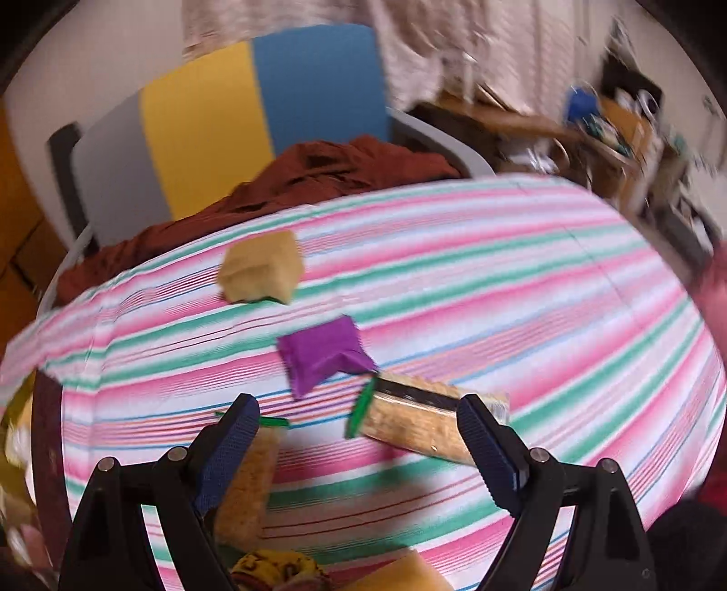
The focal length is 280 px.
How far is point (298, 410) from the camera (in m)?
0.20
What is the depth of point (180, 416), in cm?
19.8
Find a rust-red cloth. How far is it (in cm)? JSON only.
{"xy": [311, 171], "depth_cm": 48.4}
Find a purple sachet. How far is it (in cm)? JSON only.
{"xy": [319, 352], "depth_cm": 19.9}
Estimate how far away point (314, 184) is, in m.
0.47
